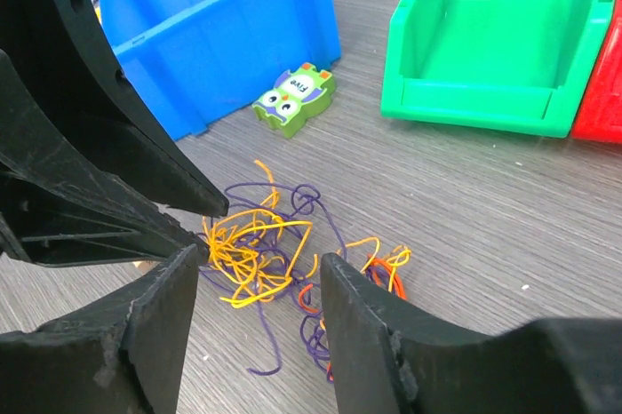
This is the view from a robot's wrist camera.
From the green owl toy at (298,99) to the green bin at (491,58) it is 16 cm.
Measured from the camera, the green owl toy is 34 cm away.
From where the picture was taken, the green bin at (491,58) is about 32 cm away.
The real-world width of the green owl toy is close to 7 cm.
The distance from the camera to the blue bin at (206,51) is 33 cm.
